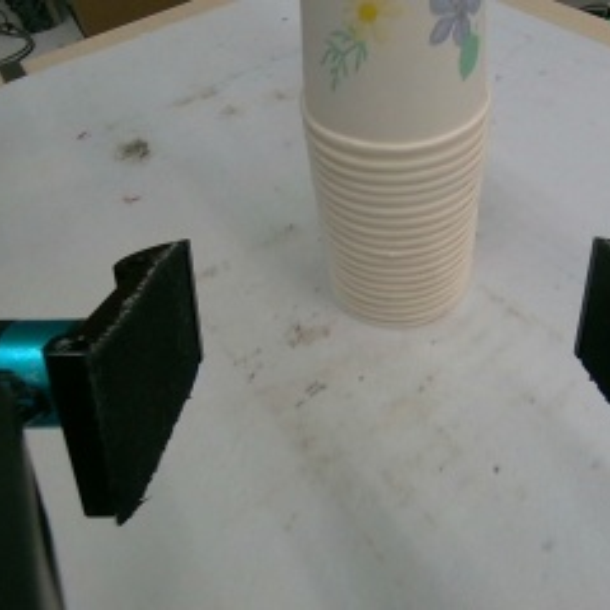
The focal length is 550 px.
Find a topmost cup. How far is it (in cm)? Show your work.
Location: (395, 80)
Edges: (306, 72), (484, 72)
Span in pixels = 484 - 306 = 178 px
Real span ≈ 6.0 cm
Distance from the camera = focal length · real span / span in pixels = 550 · 6.0 / 178 = 18.5 cm
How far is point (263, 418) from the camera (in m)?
0.240
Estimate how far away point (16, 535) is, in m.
0.049
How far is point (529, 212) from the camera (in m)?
0.307
